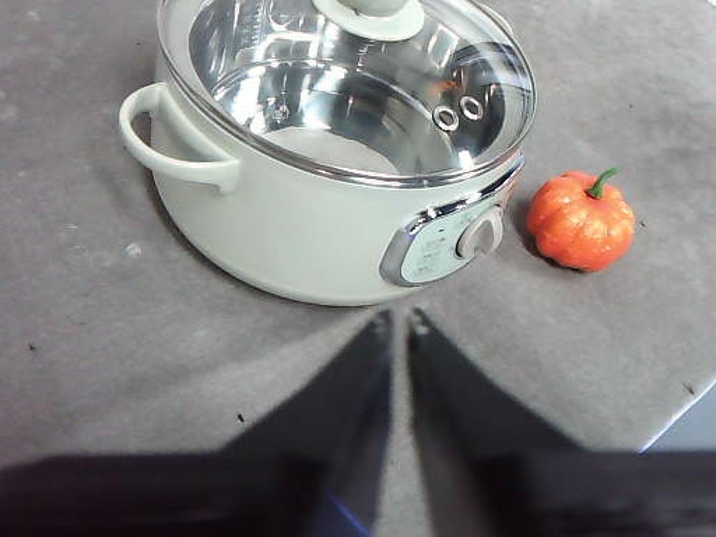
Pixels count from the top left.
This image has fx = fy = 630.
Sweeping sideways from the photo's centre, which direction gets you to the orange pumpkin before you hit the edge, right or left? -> right
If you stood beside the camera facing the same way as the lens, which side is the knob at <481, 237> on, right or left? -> right
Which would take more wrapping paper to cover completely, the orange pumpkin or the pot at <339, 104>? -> the pot
